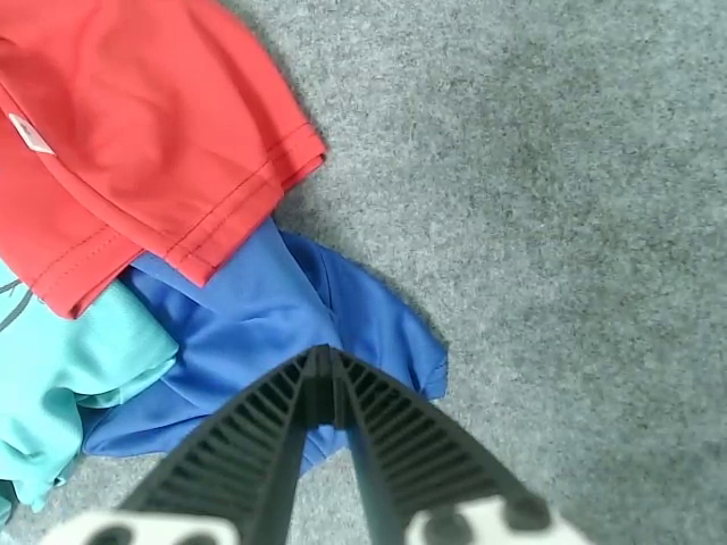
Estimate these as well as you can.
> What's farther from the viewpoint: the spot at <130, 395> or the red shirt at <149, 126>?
the spot at <130, 395>
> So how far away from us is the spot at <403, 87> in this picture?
26.7 centimetres
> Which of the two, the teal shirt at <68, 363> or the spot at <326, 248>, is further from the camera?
the spot at <326, 248>
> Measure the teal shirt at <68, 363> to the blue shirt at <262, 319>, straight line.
8.4 centimetres
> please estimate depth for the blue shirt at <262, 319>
24.0 centimetres
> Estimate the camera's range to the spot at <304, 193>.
27.5 centimetres
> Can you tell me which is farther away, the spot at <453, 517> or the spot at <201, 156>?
the spot at <201, 156>
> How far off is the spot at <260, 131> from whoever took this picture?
25.0 centimetres
